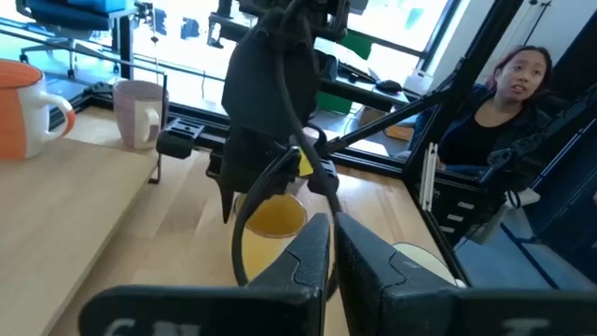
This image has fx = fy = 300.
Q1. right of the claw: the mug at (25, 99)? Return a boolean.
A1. false

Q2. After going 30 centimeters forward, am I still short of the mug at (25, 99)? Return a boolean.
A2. false

